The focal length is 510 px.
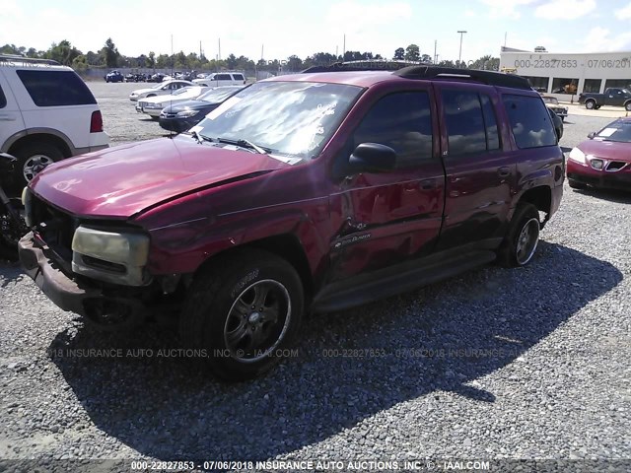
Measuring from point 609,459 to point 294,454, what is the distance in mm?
1698

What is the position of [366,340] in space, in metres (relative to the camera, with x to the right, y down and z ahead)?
(0.38, 0.79, 3.87)

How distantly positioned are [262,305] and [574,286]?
3.56 meters

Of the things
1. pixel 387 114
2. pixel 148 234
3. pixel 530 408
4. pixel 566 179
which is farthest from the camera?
pixel 566 179

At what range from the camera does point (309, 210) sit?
3281mm

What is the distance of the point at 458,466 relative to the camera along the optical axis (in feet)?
8.70

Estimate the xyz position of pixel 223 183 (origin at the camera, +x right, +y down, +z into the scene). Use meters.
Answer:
(-0.54, -0.31, 3.00)

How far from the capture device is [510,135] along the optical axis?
16.4ft

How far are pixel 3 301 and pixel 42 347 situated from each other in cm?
108

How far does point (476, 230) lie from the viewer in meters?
4.76

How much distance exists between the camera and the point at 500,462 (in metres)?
2.70

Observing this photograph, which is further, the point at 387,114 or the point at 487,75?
the point at 487,75

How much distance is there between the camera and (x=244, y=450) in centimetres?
267

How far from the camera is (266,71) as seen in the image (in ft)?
232

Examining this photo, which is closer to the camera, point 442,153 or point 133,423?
point 133,423

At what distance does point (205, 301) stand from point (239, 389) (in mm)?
670

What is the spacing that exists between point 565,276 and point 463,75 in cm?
241

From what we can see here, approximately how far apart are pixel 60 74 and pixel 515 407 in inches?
311

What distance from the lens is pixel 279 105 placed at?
13.1 feet

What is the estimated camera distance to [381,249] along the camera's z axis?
383cm

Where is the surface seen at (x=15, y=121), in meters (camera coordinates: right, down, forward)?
(-4.28, -1.64, 7.30)

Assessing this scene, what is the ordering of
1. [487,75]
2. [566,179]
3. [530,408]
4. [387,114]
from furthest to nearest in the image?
[566,179]
[487,75]
[387,114]
[530,408]

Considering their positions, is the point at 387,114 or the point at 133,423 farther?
the point at 387,114
